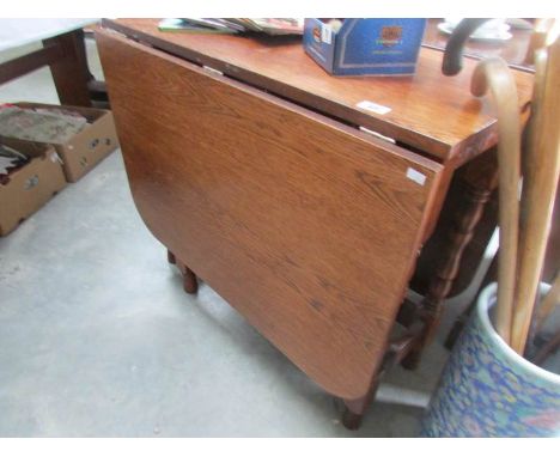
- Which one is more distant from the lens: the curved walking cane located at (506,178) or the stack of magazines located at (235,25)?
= stack of magazines
